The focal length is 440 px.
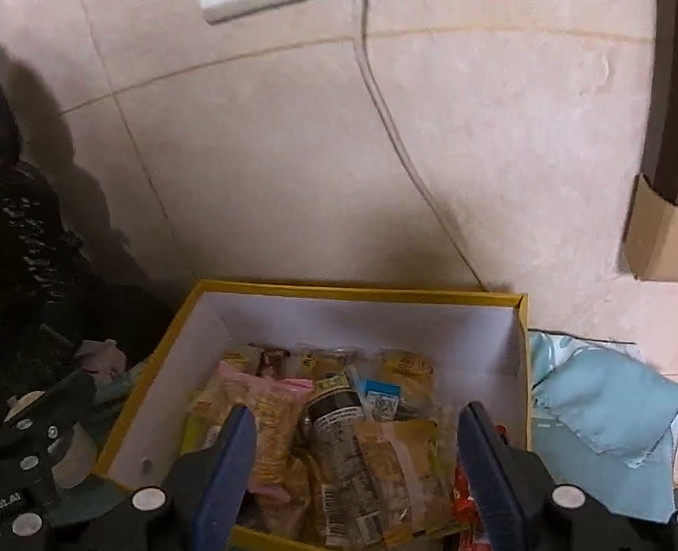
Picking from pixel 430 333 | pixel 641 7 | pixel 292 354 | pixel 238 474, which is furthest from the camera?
pixel 292 354

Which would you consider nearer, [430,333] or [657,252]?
[657,252]

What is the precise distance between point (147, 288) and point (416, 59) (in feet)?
1.511

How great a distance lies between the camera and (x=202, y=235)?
480 millimetres

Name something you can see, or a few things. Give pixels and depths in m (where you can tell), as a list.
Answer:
- teal cloth [603,407]: 0.359 m
- clear strip [402,478]

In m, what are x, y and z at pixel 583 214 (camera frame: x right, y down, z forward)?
(0.215, -0.057, 0.347)

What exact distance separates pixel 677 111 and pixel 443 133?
0.187 m

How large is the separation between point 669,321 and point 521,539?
0.469 metres

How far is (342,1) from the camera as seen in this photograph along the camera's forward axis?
0.281 metres

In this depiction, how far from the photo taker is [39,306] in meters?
0.500

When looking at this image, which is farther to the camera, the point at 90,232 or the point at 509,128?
the point at 90,232

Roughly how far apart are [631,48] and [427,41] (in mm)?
155

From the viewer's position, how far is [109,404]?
47.0 centimetres

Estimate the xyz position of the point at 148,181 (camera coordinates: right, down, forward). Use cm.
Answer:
(-20.6, -10.4, 44.3)

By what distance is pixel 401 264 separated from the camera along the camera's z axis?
0.441 meters

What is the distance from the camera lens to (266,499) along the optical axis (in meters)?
0.316

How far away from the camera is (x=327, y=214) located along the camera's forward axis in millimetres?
421

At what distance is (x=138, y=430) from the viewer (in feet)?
1.146
